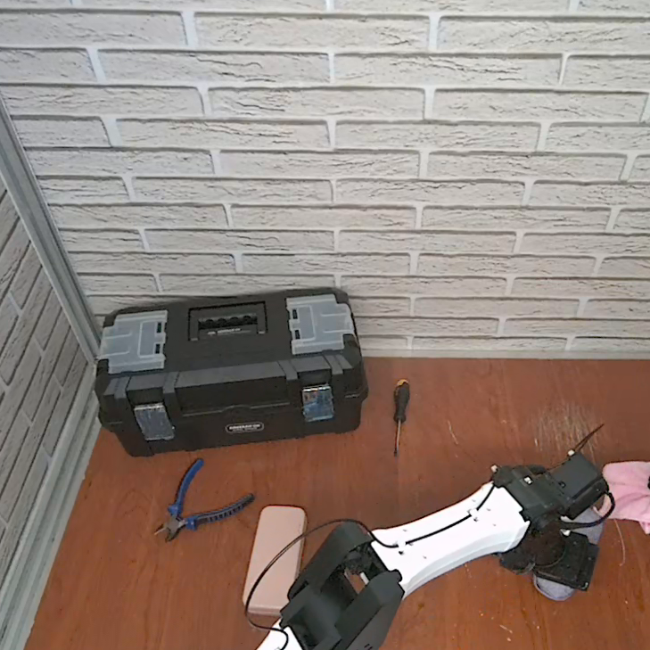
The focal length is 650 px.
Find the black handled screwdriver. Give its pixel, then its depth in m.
(399, 400), 1.142 m
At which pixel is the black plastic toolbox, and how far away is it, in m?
(283, 366), 0.974 m
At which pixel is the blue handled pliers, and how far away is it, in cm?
(176, 521), 98.4 cm
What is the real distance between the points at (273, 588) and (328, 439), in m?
0.289
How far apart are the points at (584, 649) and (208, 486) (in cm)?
61.6
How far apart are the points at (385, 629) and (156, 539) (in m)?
0.490
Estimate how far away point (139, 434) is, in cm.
100.3
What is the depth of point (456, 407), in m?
1.162
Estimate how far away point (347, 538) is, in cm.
61.5
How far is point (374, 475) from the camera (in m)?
1.058
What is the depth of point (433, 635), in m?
0.895
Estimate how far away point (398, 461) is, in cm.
108.0
